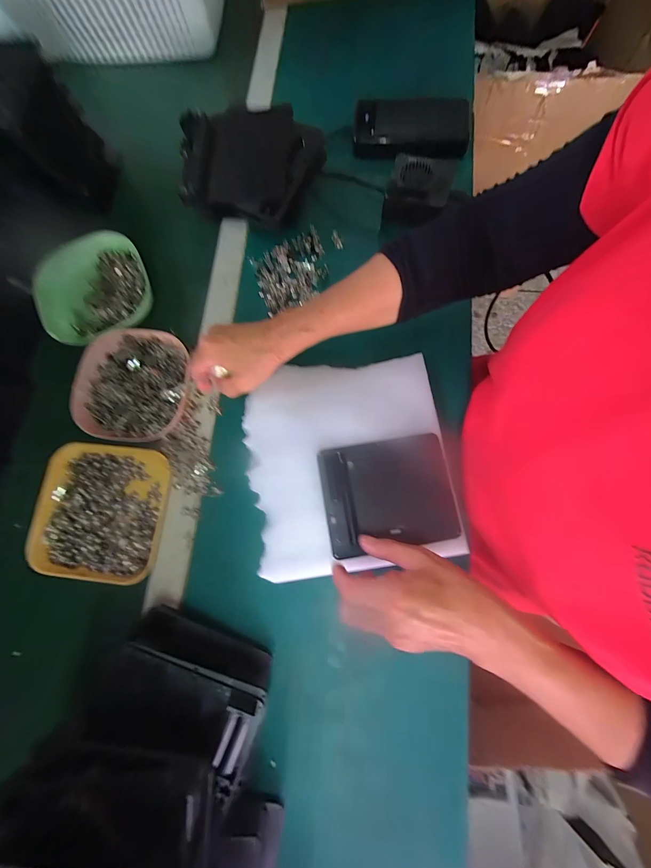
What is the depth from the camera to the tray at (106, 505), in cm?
34.9
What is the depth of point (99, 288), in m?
0.380
